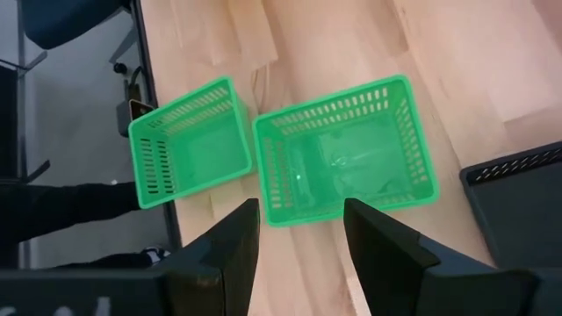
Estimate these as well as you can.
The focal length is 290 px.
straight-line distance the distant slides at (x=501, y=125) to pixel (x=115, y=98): Not found
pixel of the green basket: (x=347, y=149)
